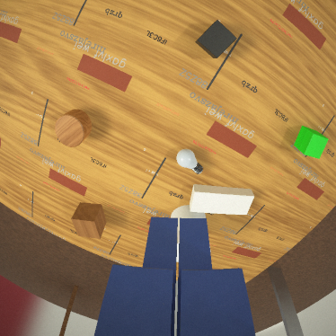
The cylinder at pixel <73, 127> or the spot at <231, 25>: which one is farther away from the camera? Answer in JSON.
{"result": "cylinder at pixel <73, 127>"}

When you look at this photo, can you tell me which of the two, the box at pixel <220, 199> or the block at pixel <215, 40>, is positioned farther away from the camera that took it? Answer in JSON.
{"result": "box"}

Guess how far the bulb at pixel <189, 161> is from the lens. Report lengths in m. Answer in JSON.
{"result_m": 0.274}

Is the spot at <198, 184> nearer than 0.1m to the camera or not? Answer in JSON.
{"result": false}

